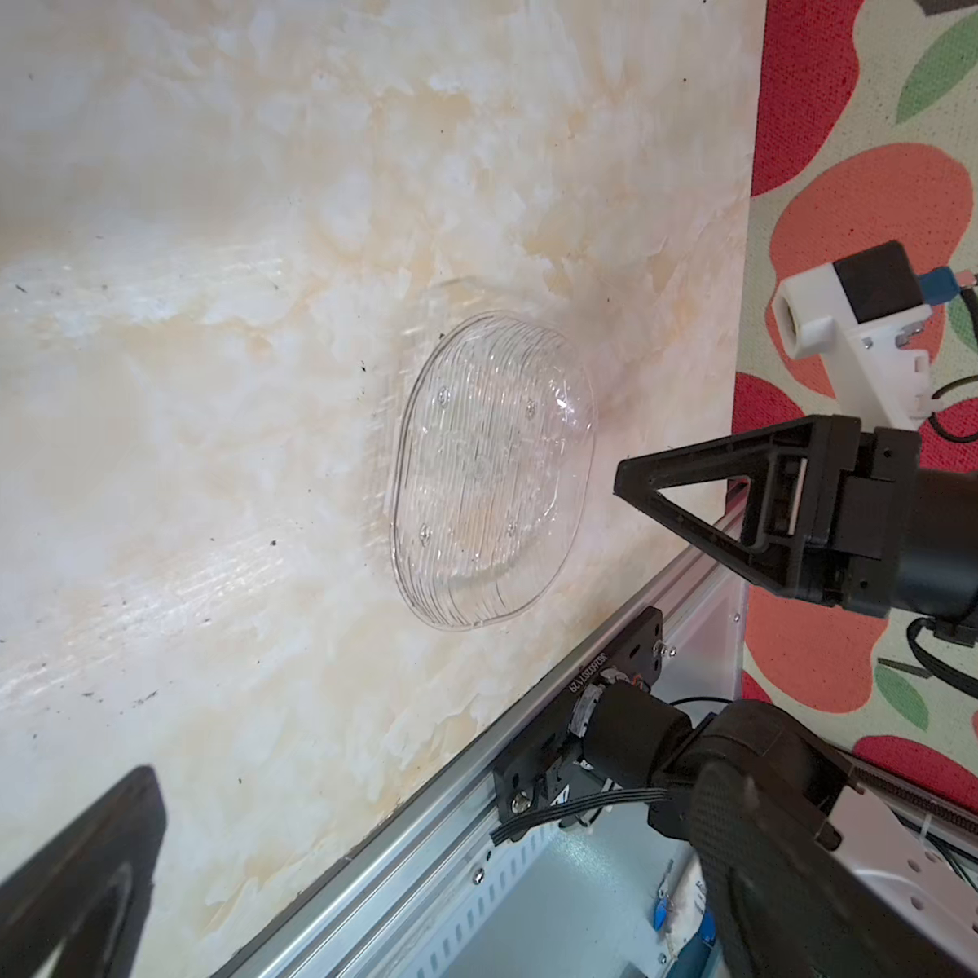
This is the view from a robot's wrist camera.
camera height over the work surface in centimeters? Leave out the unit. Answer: 19.3
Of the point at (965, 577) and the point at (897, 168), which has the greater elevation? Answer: point at (965, 577)
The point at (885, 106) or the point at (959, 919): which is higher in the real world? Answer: point at (959, 919)
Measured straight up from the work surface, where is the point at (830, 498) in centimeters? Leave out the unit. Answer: 14.4
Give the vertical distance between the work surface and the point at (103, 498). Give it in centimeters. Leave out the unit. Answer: 0.0
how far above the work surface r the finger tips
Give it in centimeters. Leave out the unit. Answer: 13.4
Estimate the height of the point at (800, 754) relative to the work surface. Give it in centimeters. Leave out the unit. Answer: 13.3
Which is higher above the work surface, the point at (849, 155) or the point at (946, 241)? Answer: point at (946, 241)
